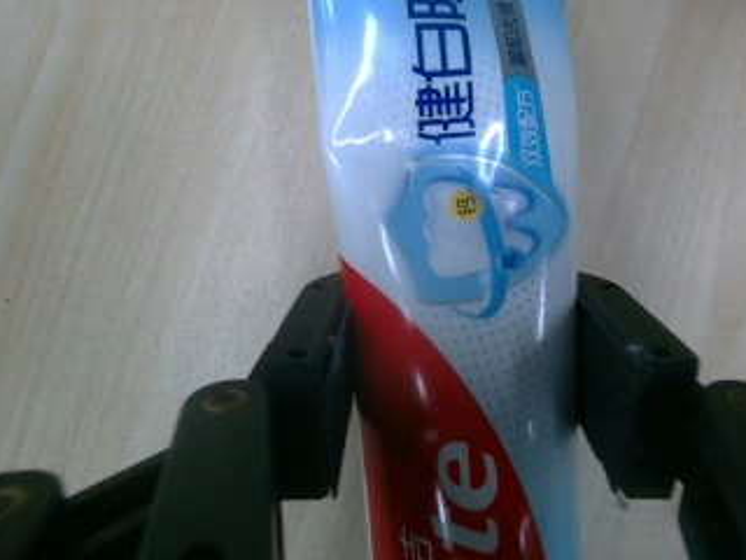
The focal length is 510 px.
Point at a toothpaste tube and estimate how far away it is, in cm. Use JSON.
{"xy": [446, 80], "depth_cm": 7.7}
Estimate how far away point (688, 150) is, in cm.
11.8
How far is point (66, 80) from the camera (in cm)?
10.4
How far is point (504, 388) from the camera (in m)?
0.074
